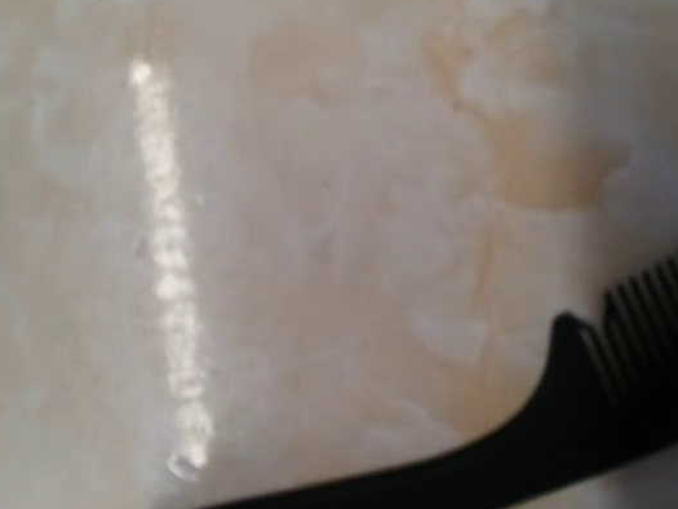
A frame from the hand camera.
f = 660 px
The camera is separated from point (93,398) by 10.3 centimetres.
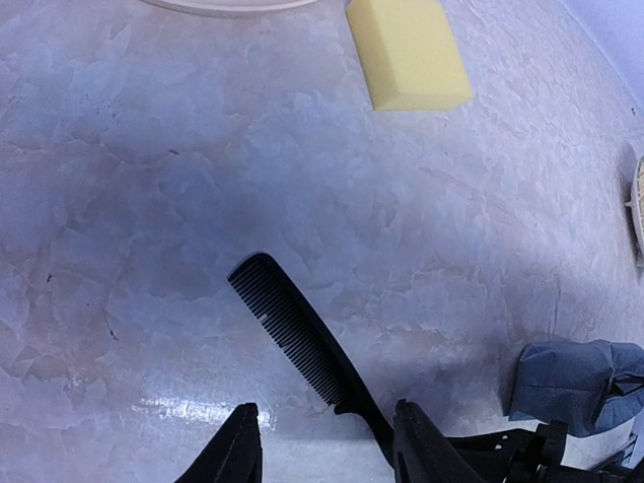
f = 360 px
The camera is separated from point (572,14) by 40.7 centimetres.
